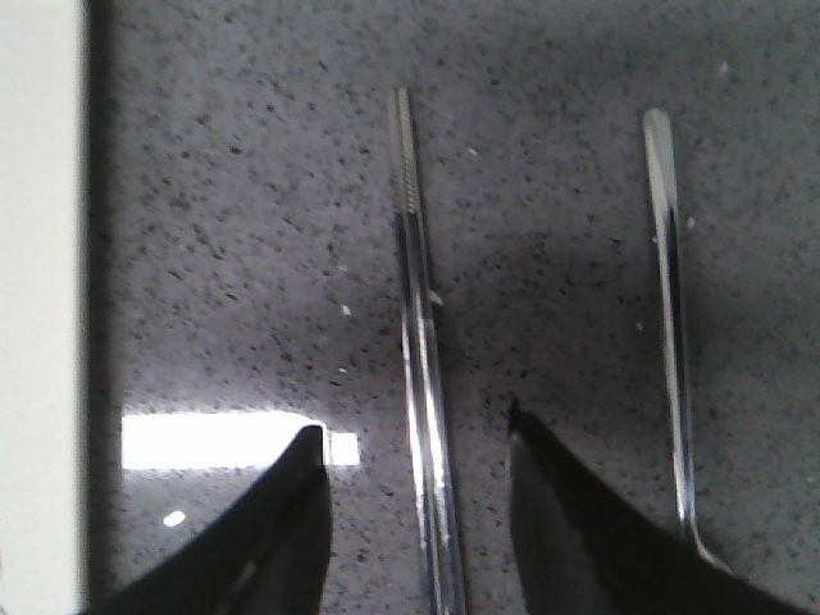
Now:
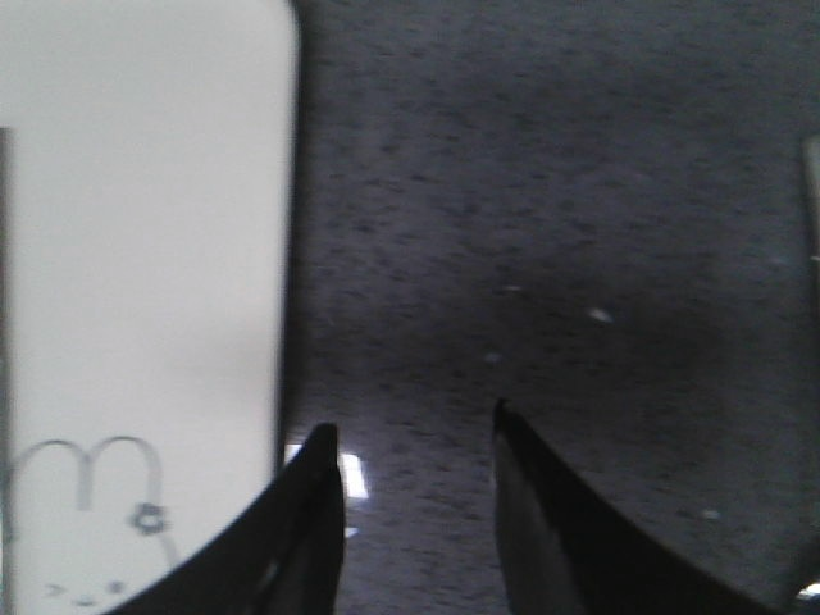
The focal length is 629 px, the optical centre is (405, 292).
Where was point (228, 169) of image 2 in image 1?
[28, 145]
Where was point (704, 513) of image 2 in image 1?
hidden
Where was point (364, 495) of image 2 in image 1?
[190, 478]
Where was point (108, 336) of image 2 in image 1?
out of view
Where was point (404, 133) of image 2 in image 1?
[218, 102]
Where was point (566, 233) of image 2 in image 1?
[393, 206]
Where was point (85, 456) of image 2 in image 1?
out of view
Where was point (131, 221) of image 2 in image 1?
out of view
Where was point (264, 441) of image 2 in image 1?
[79, 428]
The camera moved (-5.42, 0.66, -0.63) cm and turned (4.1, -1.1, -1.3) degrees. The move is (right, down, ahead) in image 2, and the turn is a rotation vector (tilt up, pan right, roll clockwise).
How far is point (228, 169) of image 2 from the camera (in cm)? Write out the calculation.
Same point in image 1: (28, 145)
Lens distortion: small
With the camera's turn undone = (28, 145) rotated by (-4.1, 1.1, 1.3) degrees = (52, 185)
Shift in x = 52 - 228 = -176 px
Pixels from centre = 52 - 405 = -353 px
Depth = (focal length * move right - pixels from centre * move ahead) / shift = (629 * (-5.42) - (-353) * (-0.63)) / (-176) = (-3409.18 - 222.39) / (-176) = -3631.57 / (-176) = 20.6 cm
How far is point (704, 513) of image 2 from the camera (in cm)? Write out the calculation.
Same point in image 1: hidden, so can't triangulate
Depth by eye ~ 21.1 cm
